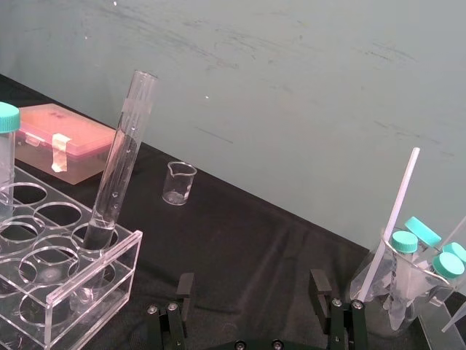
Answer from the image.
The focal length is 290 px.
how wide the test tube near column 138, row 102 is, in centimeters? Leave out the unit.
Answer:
1.8
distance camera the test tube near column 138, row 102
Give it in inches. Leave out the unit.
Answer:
7.4
